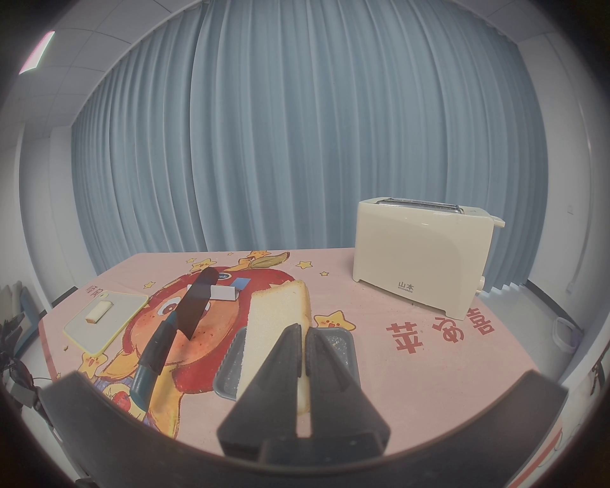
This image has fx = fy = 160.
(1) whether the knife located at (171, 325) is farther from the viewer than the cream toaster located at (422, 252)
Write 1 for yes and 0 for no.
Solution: 0
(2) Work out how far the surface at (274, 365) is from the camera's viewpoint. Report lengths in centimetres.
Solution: 5.8 centimetres.
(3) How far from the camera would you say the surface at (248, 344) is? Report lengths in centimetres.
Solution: 8.9 centimetres.
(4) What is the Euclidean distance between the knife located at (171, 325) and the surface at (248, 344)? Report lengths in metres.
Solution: 0.152 metres.
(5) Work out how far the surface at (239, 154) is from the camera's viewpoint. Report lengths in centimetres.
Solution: 90.7 centimetres.
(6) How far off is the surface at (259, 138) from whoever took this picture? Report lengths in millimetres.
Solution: 836 millimetres.
